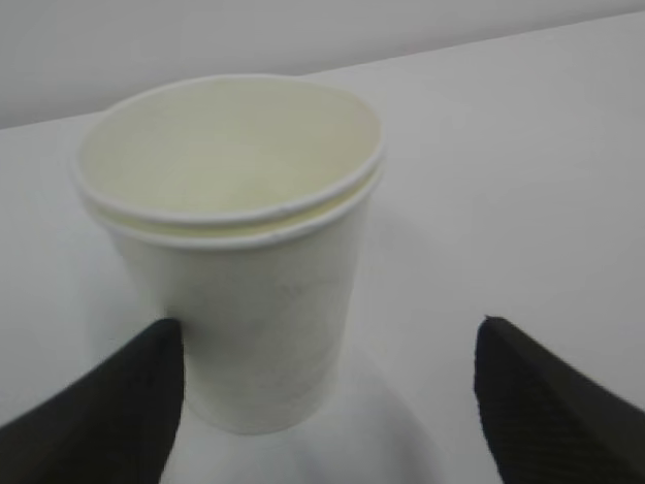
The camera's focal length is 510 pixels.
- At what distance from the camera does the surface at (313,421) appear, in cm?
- 15.0 cm
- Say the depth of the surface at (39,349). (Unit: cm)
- 16.9 cm
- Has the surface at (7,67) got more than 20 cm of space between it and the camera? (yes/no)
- yes
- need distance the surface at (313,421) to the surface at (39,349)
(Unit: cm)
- 9.4 cm
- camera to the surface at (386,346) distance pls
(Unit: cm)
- 17.3 cm
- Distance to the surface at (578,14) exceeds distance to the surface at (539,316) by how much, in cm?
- 33.2 cm
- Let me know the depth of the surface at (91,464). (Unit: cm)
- 7.1 cm
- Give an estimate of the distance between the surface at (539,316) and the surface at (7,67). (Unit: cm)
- 32.0 cm
